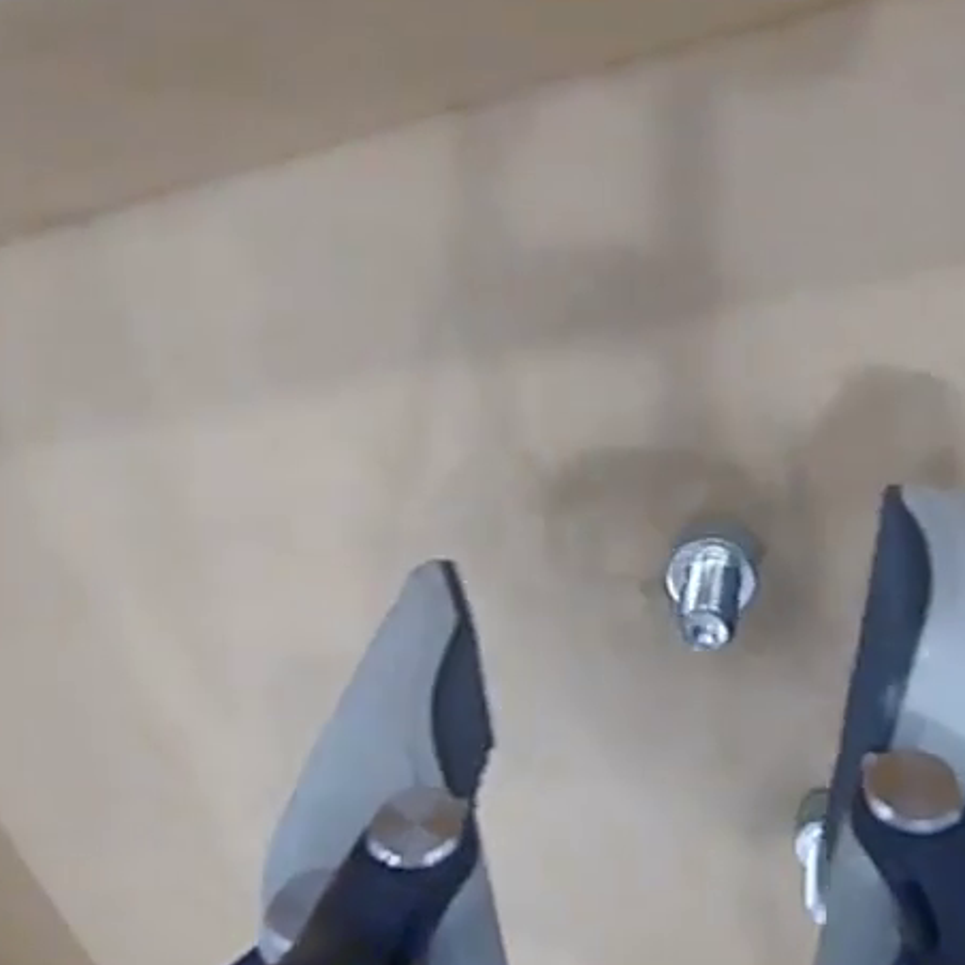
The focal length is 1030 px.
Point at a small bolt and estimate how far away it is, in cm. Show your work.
Position in the image: (714, 573)
Opposite edges: (712, 534), (712, 650)
Span in pixels = 650 - 534 = 116 px
Physical span ≈ 1.6 cm
Distance from the camera = focal length · physical span / span in pixels = 1030 · 1.6 / 116 = 14.2 cm
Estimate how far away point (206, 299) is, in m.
0.136
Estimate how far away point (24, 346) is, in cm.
14.2
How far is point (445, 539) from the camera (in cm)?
14.8
